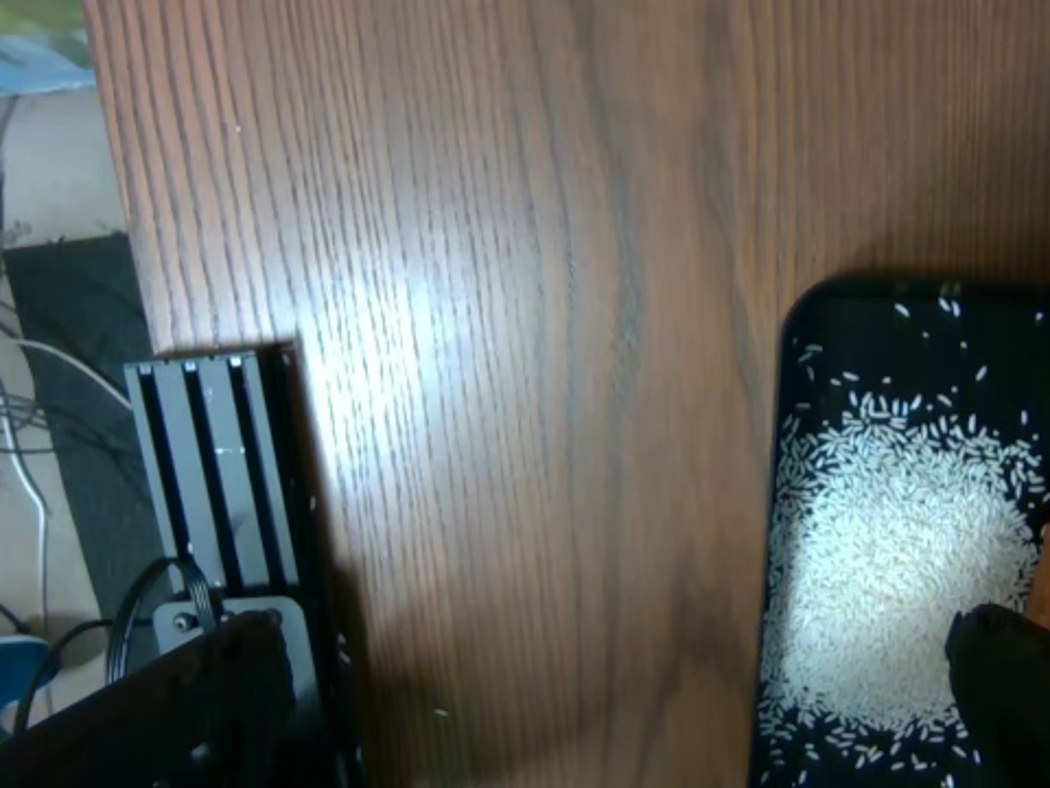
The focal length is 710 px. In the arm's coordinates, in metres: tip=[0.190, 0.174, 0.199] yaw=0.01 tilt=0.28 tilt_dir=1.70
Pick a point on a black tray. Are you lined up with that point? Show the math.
Black tray: at (827, 349)
Going straight down, the gripper lands at: (627, 384)
Gap right in the image ≈ 0.083 m
Gap up in the image ≈ 0.017 m
Image right, in the arm's axes = (cos(yaw), sin(yaw)) = (cos(0.01), sin(0.01)) = (1.000, 0.010)
Image up, in the arm's axes = (-sin(yaw), cos(yaw)) = (-0.010, 1.000)
Move = gap right * image right + gap up * image up = 0.083 * (1.000, 0.010) + 0.017 * (-0.010, 1.000) = (0.083, 0.018) m
Goal = tip + move = (0.190, 0.174) + (0.083, 0.018) = (0.273, 0.192) m
Length of the move = sqrt(0.083^2 + 0.018^2) = 0.085 m
Lined up (within 0.02 m)? 0.085 >= 0.02, so no
